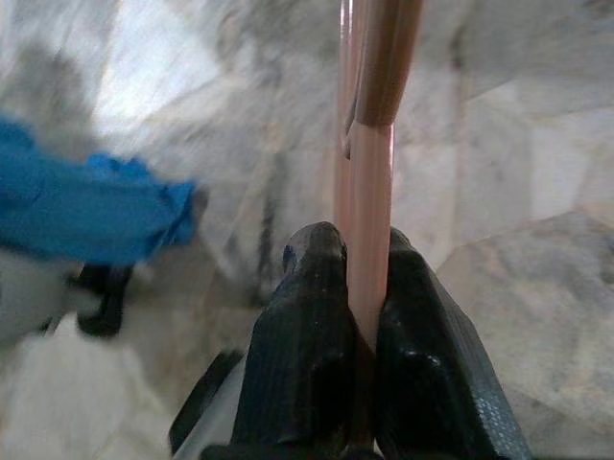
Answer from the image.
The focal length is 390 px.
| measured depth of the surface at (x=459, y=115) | 68.2 cm |
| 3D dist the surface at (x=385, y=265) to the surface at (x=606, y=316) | 79.9 cm |
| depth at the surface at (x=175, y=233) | 62.3 cm |
